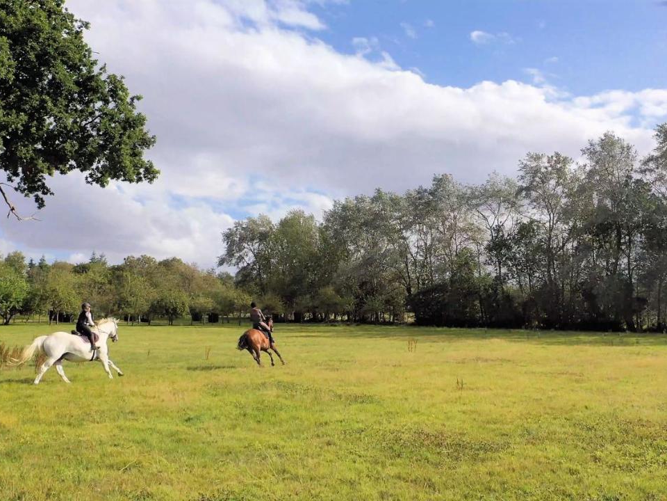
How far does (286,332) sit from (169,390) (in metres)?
37.0

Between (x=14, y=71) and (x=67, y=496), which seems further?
(x=14, y=71)

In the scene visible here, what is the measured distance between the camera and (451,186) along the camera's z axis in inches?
2548

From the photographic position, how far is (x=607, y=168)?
50.5m

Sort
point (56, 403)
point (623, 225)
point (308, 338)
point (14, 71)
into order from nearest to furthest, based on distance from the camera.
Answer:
point (56, 403), point (14, 71), point (308, 338), point (623, 225)

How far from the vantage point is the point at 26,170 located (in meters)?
20.3

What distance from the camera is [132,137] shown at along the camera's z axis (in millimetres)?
20580

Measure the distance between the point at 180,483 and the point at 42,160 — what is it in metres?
16.3

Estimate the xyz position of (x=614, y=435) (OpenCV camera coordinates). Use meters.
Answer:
(4.78, 3.15, 8.73)

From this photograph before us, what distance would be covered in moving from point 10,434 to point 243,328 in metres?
58.3

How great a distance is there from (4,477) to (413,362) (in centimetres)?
1585

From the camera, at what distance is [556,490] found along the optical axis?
249 inches

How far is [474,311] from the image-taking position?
63315 millimetres

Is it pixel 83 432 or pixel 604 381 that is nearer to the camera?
pixel 83 432

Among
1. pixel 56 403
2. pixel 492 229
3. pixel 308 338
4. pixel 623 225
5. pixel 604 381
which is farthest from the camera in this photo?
pixel 492 229

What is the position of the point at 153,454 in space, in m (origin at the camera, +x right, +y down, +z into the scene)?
(-2.72, 3.10, 8.27)

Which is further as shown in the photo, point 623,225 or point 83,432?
point 623,225

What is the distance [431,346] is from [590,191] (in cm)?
3029

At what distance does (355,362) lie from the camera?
69.9ft

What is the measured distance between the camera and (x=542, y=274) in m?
57.1

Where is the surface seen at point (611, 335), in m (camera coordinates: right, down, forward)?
(22.89, 7.00, 42.26)

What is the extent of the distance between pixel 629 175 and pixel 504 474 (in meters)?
51.5

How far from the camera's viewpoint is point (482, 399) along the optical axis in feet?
40.7
